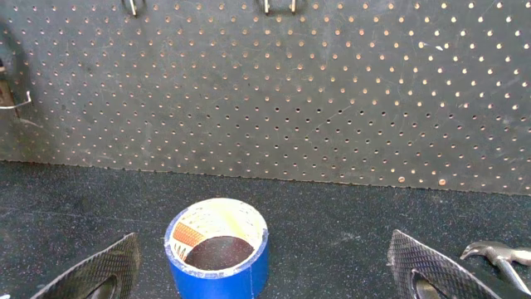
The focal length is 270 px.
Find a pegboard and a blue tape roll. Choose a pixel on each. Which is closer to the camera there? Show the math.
Pegboard: pixel (362, 92), depth ≈ 31.4 cm
Blue tape roll: pixel (236, 282), depth ≈ 21.5 cm
Depths: 21.5 < 31.4
Answer: blue tape roll
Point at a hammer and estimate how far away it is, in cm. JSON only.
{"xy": [500, 254], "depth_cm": 25.6}
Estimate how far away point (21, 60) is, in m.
0.355
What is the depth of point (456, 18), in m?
0.270
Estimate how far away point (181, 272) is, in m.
0.212
